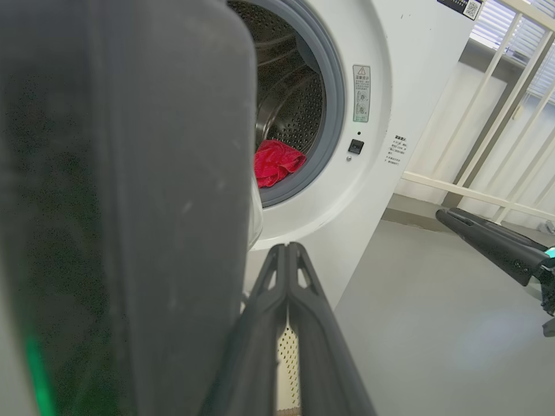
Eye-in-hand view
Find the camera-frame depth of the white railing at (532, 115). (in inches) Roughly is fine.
46

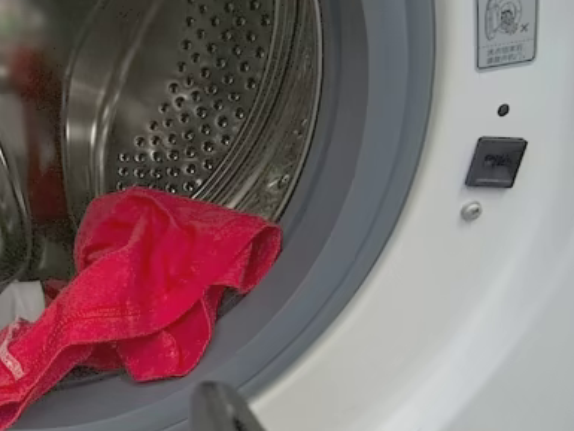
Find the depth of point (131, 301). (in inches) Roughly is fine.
14

